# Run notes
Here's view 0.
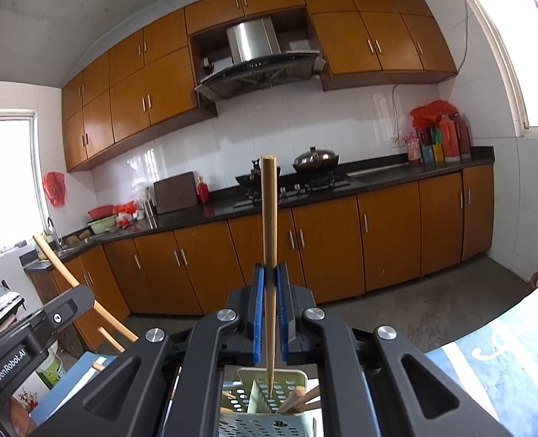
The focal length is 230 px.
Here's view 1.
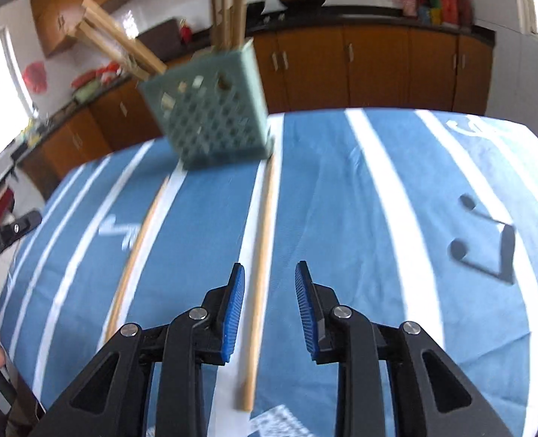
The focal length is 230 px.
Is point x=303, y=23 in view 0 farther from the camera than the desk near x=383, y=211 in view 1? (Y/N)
Y
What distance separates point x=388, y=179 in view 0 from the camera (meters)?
about 1.25 m
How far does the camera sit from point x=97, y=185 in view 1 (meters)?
about 0.36 m
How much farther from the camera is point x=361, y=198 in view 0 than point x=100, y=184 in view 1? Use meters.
0.89 m
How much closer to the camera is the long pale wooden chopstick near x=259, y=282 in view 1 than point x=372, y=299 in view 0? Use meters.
1.20 m
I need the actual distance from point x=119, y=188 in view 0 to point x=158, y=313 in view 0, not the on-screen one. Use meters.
about 1.34 m
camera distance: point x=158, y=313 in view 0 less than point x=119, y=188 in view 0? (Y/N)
Y
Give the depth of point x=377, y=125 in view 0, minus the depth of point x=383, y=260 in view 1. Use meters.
1.47 m
